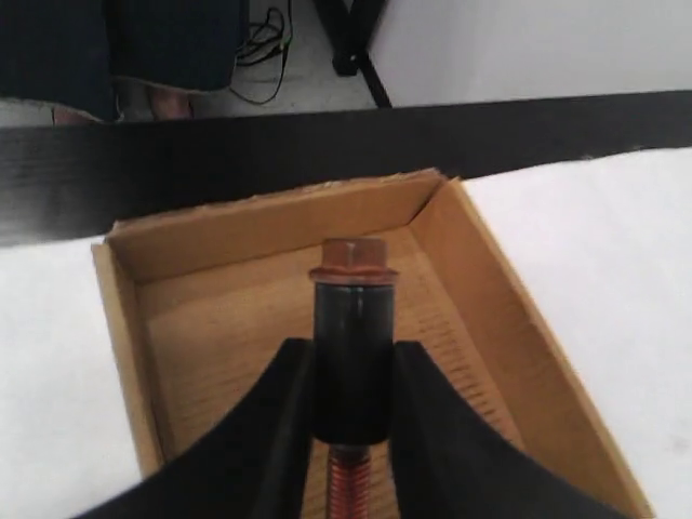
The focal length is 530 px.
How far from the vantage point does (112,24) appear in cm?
81.3

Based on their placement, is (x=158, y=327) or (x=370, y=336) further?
(x=158, y=327)

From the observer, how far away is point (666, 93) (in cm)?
40.1

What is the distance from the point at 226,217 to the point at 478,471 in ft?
0.500

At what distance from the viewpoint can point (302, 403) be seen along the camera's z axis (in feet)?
0.303

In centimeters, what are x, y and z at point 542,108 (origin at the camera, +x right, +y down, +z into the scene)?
(12.8, -8.4, 35.1)

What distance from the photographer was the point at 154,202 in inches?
9.43

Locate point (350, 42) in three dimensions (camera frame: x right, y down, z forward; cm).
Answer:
(1.1, -48.9, 135.1)

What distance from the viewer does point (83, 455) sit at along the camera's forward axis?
0.594ft

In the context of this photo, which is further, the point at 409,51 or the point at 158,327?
the point at 409,51

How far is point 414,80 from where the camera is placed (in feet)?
3.975

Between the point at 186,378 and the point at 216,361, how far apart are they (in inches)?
0.50

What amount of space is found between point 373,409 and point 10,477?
13.7 cm

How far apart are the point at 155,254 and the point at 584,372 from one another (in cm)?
20.0

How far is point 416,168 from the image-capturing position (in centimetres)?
29.3

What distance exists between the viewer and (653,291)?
294mm

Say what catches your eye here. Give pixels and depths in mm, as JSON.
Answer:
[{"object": "bolt", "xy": [354, 258], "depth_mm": 111}, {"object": "dark sleeve", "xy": [351, 325], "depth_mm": 108}]

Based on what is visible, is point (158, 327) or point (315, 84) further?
point (315, 84)
